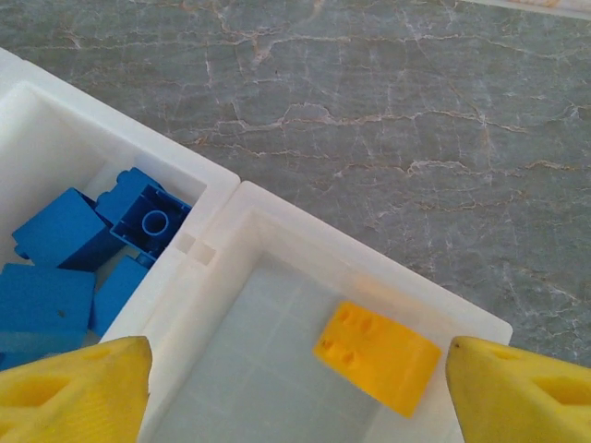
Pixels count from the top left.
[request] I need to point straight at the yellow brick. How much left/right, how much up/down?
[reply] right: 3.7 cm / down: 6.1 cm
[request] How much does the wrist need to advance for the fingertips to be even with the yellow brick?
[reply] about 5.6 cm
